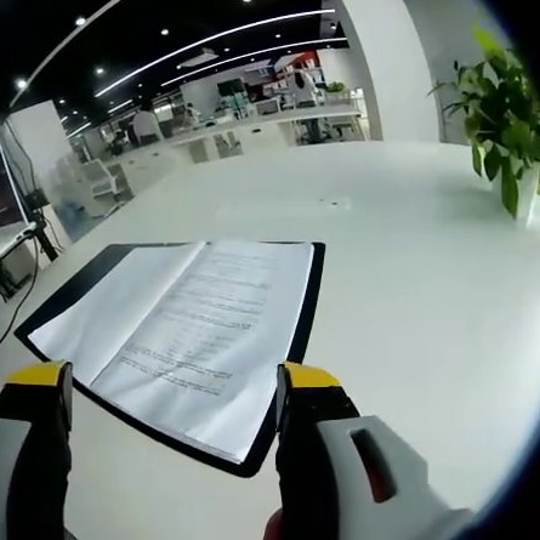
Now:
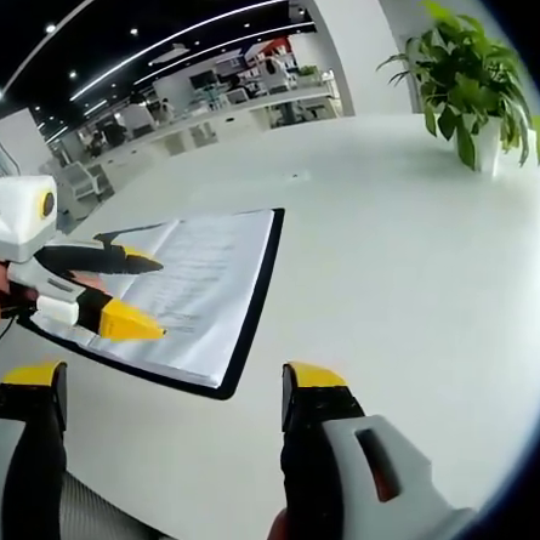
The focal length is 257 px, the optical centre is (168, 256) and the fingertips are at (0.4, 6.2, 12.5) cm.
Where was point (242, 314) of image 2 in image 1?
[276, 378]
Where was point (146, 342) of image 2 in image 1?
[161, 398]
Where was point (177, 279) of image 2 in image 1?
[201, 320]
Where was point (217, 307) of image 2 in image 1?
[248, 365]
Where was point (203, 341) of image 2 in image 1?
[229, 409]
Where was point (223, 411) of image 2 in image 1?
[246, 488]
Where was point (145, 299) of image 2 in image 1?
[161, 339]
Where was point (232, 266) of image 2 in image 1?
[267, 311]
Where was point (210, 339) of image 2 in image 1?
[238, 407]
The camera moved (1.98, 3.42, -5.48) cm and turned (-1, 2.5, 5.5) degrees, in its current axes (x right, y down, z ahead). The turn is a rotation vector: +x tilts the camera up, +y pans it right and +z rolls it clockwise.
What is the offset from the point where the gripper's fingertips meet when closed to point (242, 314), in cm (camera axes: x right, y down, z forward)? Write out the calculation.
Match in image 1: (276, 378)
Lens distortion: too large to triangulate
Estimated depth ≈ 25.1 cm
Right of the camera ≈ 7.5 cm
Down from the camera ≈ 6.0 cm
Offset = (right, down, depth) − fingertips = (7.5, 6.0, 25.1) − (0.4, 6.2, 12.5) = (7.1, -0.2, 12.6) cm
Between the fingers? no
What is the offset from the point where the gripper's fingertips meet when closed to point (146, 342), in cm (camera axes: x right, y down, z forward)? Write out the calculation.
Match in image 1: (161, 398)
Lens distortion: too large to triangulate
Estimated depth ≈ 27.1 cm
Right of the camera ≈ -2.5 cm
Down from the camera ≈ 9.5 cm
Offset = (right, down, depth) − fingertips = (-2.5, 9.5, 27.1) − (0.4, 6.2, 12.5) = (-2.9, 3.3, 14.6) cm
Between the fingers? no
